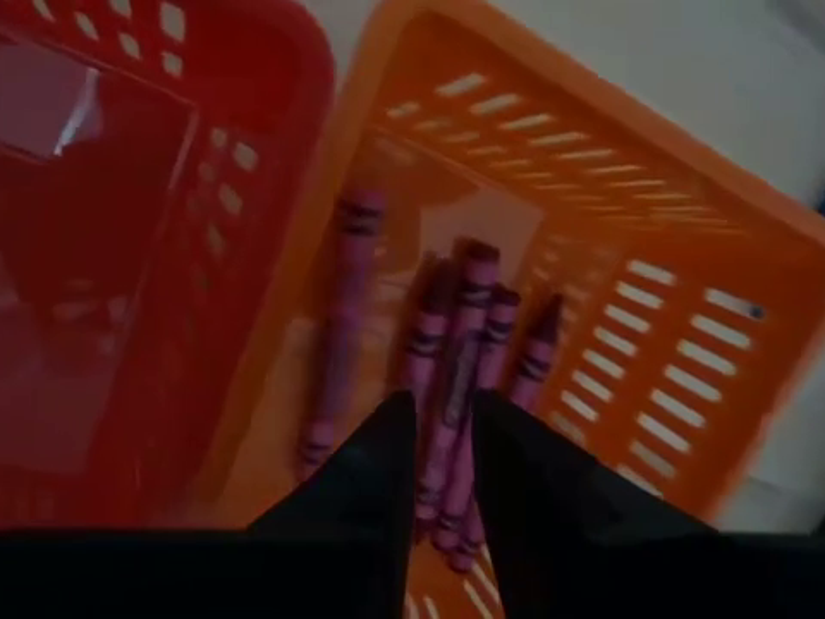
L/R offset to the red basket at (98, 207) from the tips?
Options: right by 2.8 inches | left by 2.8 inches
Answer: left by 2.8 inches
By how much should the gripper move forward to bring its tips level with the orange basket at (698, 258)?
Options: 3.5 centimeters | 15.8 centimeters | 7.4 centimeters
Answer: 3.5 centimeters
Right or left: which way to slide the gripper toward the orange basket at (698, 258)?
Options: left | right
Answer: right
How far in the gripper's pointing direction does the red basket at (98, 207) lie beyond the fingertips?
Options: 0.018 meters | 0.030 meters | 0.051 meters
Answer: 0.018 meters
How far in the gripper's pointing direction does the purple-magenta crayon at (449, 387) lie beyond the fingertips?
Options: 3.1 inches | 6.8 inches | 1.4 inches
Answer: 1.4 inches
